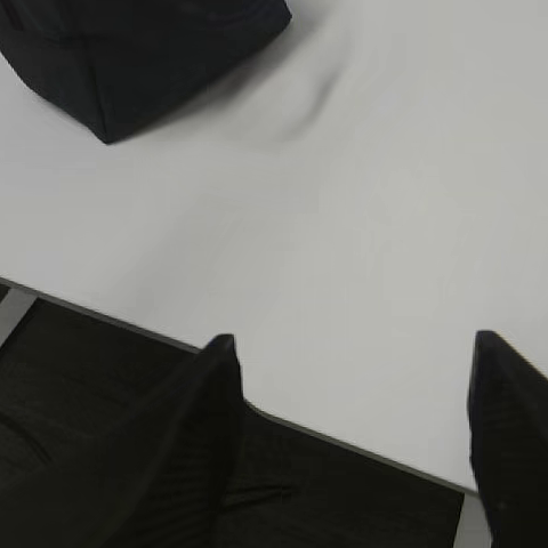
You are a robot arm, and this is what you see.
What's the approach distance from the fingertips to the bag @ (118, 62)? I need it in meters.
About 0.357 meters
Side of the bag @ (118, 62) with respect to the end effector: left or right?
Left
